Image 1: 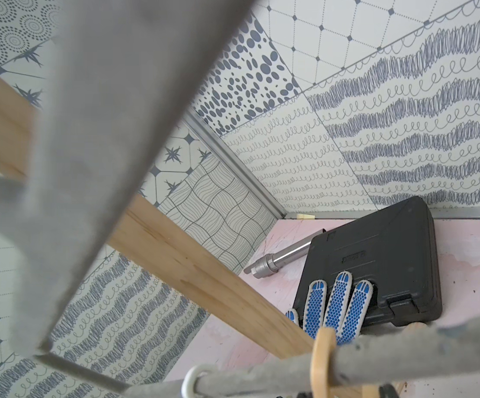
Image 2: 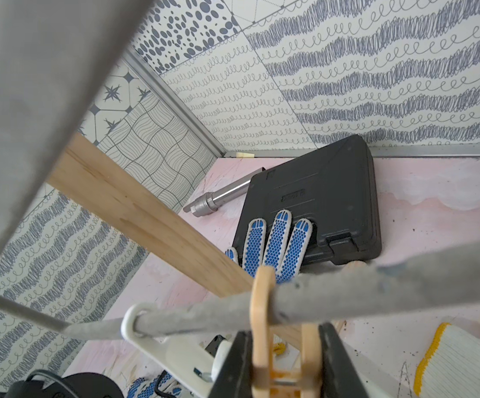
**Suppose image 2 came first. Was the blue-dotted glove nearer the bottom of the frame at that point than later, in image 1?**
No.

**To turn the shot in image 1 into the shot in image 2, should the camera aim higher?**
No.

